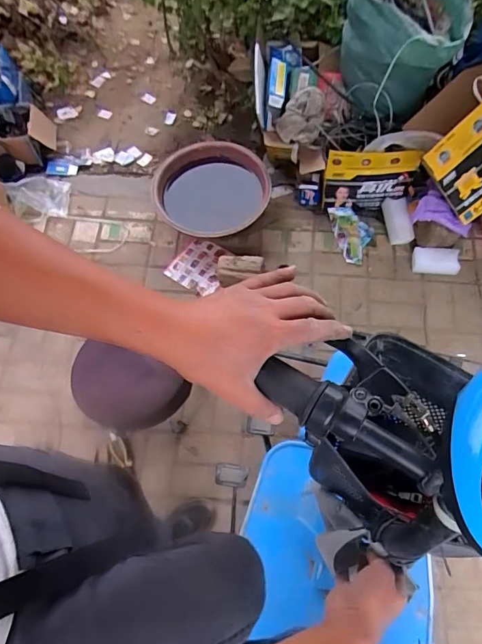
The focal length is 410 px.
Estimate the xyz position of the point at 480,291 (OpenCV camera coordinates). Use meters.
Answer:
(0.849, -0.097, 1.365)

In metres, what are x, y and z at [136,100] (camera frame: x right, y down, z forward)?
(-0.412, -0.895, 1.998)

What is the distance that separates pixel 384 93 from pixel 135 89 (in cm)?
113.8

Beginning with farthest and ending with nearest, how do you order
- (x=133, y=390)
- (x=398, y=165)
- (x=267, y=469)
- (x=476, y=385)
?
(x=398, y=165)
(x=133, y=390)
(x=267, y=469)
(x=476, y=385)

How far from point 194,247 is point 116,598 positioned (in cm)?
127.4

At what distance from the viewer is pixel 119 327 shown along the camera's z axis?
32.2cm

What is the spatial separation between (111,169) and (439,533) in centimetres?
182.2

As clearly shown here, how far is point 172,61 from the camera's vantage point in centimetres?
211.8

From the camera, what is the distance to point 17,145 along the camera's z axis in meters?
1.786

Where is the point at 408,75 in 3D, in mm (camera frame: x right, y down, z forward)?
(507, -702, 1273)

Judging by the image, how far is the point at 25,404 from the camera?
1.409 m

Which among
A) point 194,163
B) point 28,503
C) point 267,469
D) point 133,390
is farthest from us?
point 194,163

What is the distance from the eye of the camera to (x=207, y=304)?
0.346 meters

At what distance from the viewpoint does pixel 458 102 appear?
49.36 inches

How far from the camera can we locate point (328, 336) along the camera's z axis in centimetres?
33.9

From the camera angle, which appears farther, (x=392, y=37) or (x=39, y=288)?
(x=392, y=37)

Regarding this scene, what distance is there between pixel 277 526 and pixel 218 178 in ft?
4.278

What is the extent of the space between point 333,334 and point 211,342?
10.2 cm

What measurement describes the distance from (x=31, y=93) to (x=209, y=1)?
850 millimetres

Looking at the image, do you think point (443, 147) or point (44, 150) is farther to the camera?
point (44, 150)

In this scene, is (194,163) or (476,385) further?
(194,163)

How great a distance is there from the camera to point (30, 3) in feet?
7.101

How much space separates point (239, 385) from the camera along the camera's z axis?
0.324m
